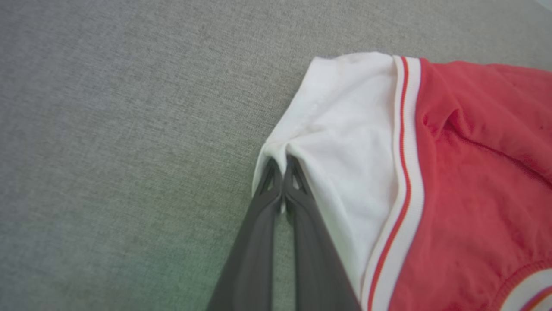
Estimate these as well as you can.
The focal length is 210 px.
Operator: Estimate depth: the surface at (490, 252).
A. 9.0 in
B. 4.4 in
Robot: B.
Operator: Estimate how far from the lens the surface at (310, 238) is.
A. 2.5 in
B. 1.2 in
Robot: A.
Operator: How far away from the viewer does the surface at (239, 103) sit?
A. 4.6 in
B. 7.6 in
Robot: A.
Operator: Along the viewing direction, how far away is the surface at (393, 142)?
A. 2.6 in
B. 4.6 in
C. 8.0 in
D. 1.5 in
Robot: B.
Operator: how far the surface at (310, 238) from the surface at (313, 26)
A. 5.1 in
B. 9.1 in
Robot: A.
